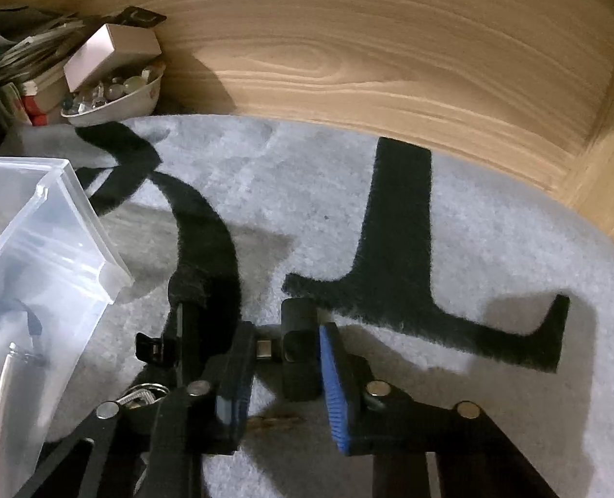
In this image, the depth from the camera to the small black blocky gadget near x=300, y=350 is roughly 4.5 in.
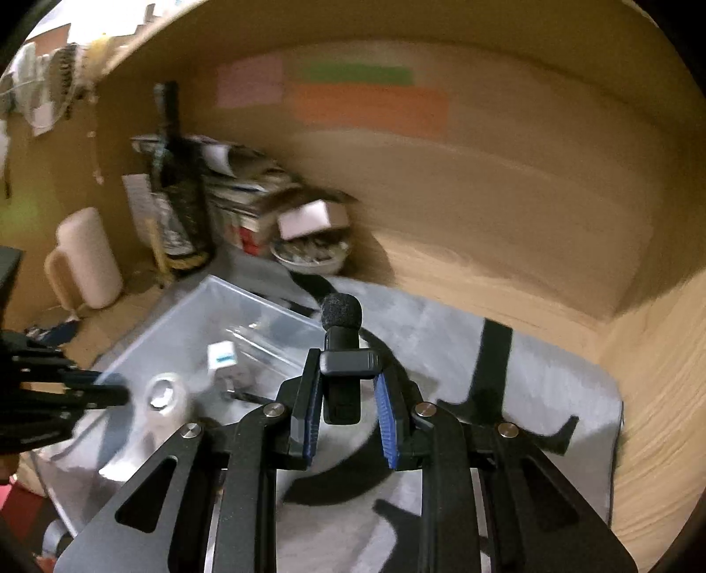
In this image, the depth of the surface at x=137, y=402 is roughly 7.9 in.
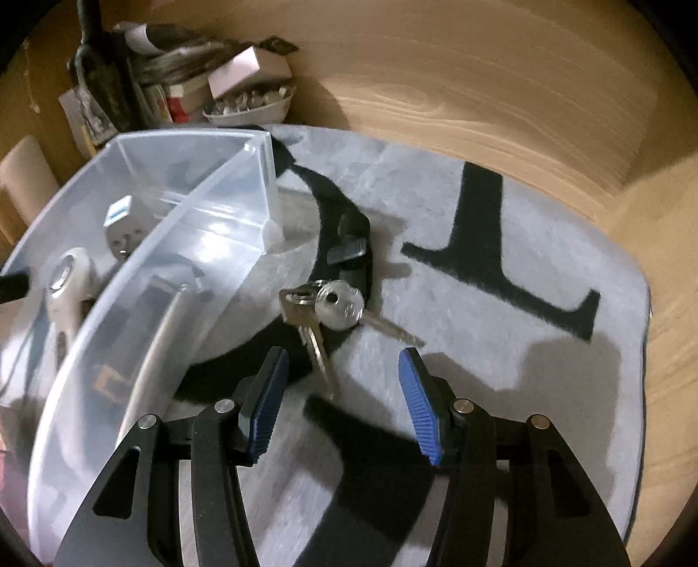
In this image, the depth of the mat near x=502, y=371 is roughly 5.0 in.
